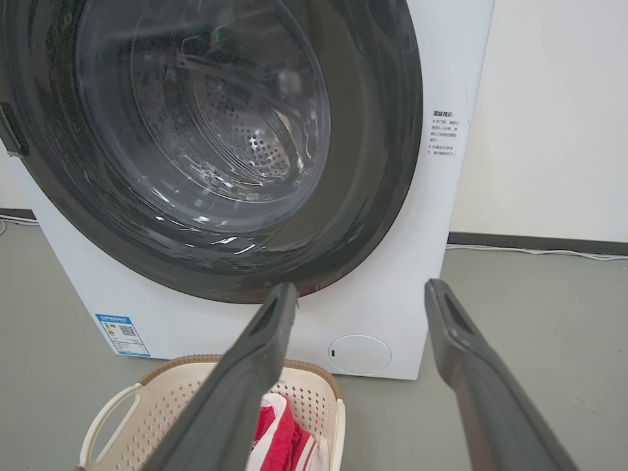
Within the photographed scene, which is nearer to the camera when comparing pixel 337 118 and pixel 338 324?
pixel 337 118

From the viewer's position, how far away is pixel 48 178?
18.65 inches

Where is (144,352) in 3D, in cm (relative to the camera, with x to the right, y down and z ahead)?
(-30.9, 21.6, 61.5)

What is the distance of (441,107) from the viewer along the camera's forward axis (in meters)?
0.334

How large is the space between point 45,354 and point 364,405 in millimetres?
734

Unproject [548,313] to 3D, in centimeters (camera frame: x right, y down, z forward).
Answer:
(56.3, 18.6, 69.6)

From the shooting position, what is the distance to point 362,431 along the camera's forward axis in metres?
0.521

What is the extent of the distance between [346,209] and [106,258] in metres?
0.379

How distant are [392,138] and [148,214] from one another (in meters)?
0.350

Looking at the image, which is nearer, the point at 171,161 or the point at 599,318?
the point at 171,161

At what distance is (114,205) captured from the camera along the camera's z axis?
0.485 metres

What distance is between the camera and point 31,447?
0.572 meters

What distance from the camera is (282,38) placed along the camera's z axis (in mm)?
340

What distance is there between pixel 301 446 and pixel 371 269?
0.277 metres

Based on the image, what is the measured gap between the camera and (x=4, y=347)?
2.662ft

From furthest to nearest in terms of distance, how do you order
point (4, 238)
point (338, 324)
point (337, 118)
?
point (4, 238) > point (338, 324) > point (337, 118)

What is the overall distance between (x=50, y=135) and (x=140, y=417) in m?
0.401

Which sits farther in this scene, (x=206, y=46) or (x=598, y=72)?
(x=598, y=72)

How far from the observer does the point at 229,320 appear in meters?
0.563

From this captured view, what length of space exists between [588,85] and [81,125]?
98.2 centimetres

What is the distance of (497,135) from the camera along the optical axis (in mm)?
796

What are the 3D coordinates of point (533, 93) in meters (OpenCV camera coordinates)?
(0.522, -0.343, 0.729)

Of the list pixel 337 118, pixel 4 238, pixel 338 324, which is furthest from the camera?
pixel 4 238
